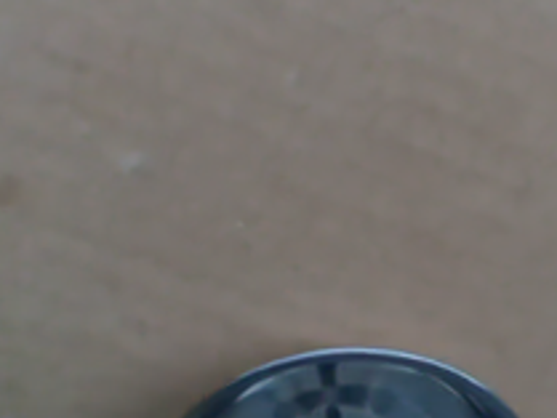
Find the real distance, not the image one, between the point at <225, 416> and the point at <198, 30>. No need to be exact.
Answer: approximately 8 centimeters
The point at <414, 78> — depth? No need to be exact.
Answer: approximately 20 centimeters
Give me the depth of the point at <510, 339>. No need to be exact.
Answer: approximately 23 centimeters
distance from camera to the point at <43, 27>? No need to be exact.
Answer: approximately 20 centimeters
